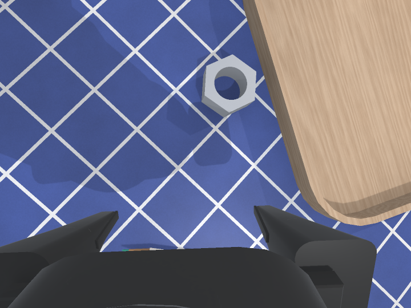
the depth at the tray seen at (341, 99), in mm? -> The tray seen at (341, 99) sits about 178 mm away.
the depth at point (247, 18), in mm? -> Approximately 173 mm.
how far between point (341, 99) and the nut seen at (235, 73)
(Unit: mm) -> Around 82 mm.
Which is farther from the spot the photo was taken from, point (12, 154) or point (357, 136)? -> Point (357, 136) is further away.
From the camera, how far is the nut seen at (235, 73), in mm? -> About 161 mm.
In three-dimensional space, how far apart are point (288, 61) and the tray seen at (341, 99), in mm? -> Around 48 mm, point to point.
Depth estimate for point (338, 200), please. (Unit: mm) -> Roughly 175 mm.
